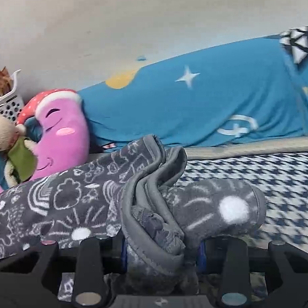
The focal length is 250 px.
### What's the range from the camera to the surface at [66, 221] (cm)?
The surface at [66, 221] sits about 18.2cm away.

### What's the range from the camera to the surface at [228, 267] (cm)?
The surface at [228, 267] sits about 7.0cm away.

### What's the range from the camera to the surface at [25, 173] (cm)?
The surface at [25, 173] sits about 60.0cm away.

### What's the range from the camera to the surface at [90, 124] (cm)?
The surface at [90, 124] sits about 62.8cm away.

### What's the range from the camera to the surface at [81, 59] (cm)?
The surface at [81, 59] sits about 65.9cm away.

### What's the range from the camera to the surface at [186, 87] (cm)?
The surface at [186, 87] sits about 44.4cm away.

